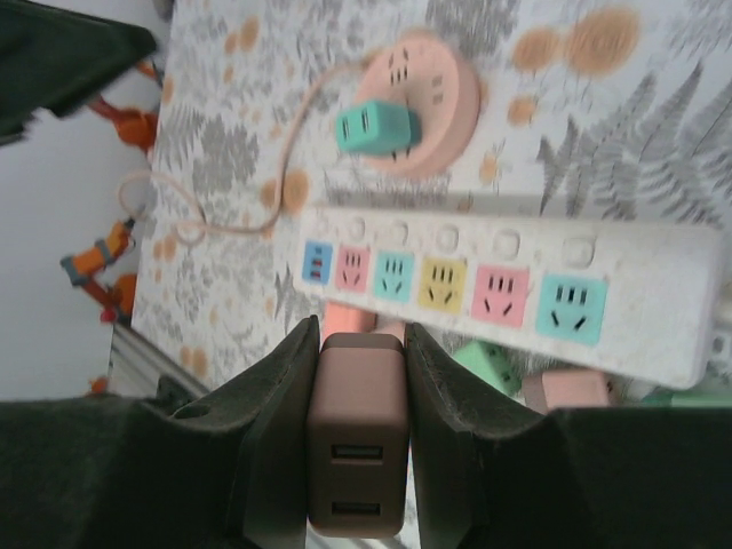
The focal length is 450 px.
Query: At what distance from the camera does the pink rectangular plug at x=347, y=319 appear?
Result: 36.1 centimeters
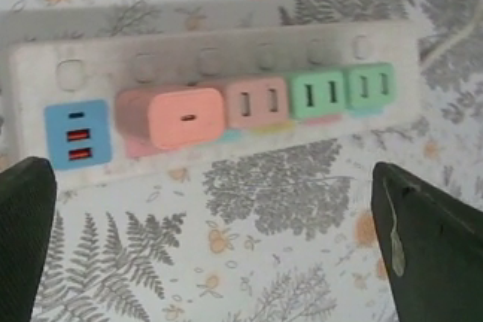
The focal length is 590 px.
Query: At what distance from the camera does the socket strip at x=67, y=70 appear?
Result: 30.1 centimeters
